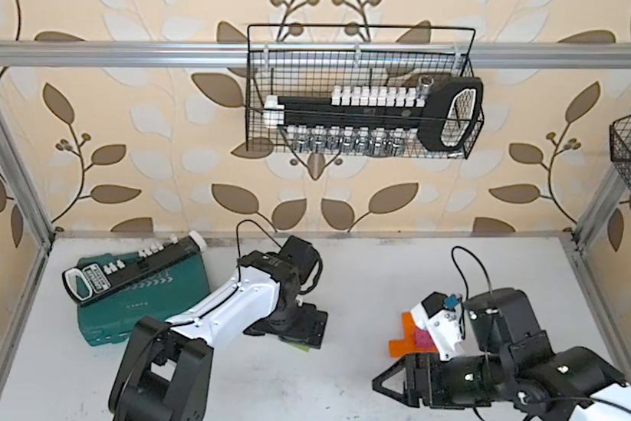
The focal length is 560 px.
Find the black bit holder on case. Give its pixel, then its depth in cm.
(83, 282), 106.8 cm
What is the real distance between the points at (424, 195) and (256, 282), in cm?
59.0
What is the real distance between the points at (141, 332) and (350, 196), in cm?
69.5
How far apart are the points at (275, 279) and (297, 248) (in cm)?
12.4
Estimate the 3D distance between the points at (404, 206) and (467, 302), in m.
0.601
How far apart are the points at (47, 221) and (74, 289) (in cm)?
26.0
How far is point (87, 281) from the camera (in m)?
1.062
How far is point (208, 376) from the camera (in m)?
0.623
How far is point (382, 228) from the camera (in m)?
1.255
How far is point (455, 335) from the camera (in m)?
0.712
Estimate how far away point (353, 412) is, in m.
0.972
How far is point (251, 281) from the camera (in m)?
0.732
